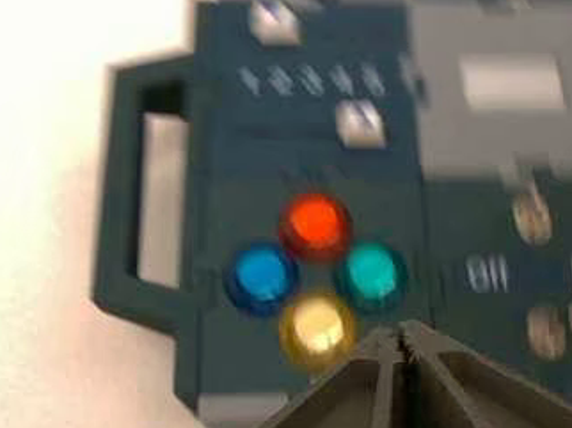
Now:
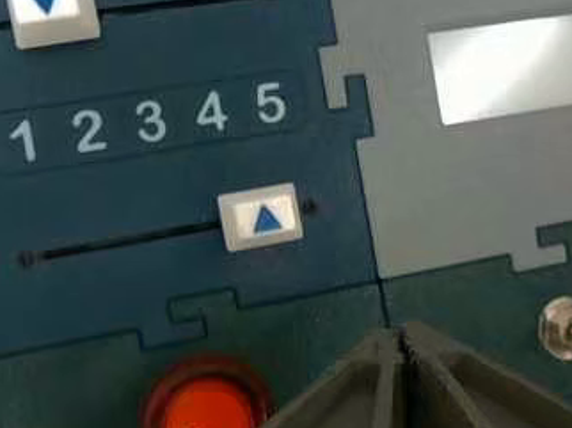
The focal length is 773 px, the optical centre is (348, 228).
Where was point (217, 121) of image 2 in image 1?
[348, 90]
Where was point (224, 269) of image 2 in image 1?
[338, 155]
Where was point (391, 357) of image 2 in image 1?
on the gripper
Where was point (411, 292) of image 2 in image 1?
[439, 185]
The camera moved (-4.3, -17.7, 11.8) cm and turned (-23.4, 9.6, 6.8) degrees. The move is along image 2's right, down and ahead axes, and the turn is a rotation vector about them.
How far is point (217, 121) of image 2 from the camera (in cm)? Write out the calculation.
Match in image 1: (348, 90)
Lens distortion: small
Without the rotation = (348, 90) rotated by (23.4, -9.6, -6.8) degrees = (162, -280)
Parallax in y = -280 − 121 = -401 px
Pixels from centre = -280 − 228 = -508 px
Depth = (focal length × move down − pixels from centre × move ahead) / parallax = (773 × (-17.7) − (-508) × 11.8) / (-401) = (-13682.1 − (-5994.4)) / (-401) = -7687.7 / (-401) = 19.2 cm
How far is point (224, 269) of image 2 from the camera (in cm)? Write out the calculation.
Match in image 1: (338, 155)
Lens distortion: small
Without the rotation = (338, 155) rotated by (23.4, -9.6, -6.8) degrees = (164, -191)
Parallax in y = -191 − 269 = -460 px
Pixels from centre = -191 − 228 = -419 px
Depth = (focal length × move down − pixels from centre × move ahead) / parallax = (773 × (-17.7) − (-419) × 11.8) / (-460) = (-13682.1 − (-4944.2)) / (-460) = -8737.9 / (-460) = 19.0 cm
